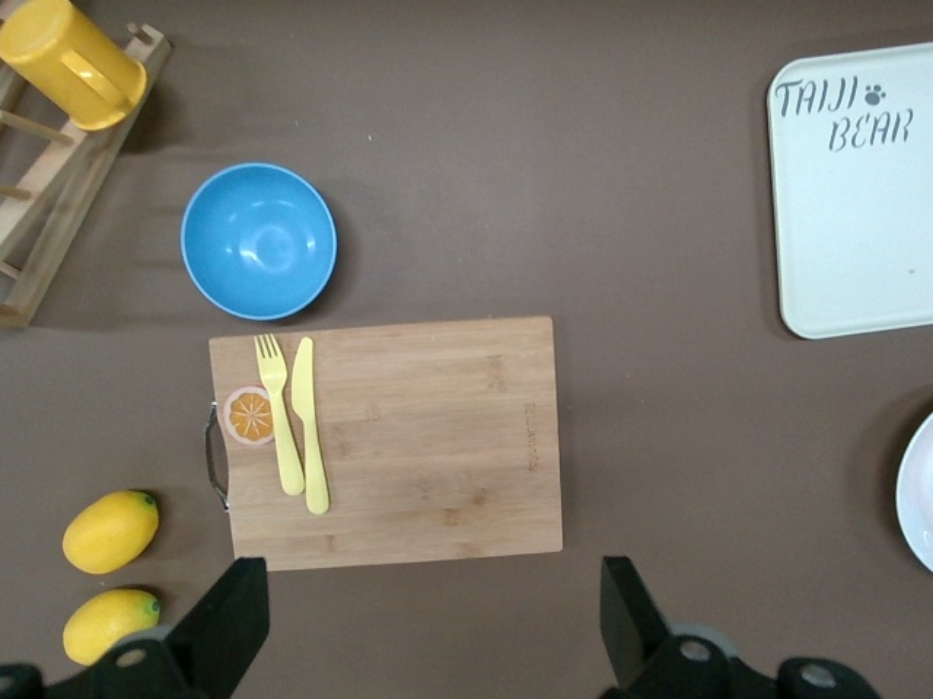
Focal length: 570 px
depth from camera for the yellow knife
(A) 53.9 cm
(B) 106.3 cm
(A) 53.9 cm
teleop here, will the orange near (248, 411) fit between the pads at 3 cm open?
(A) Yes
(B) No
(B) No
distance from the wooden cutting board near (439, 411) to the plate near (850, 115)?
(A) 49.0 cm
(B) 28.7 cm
(A) 49.0 cm
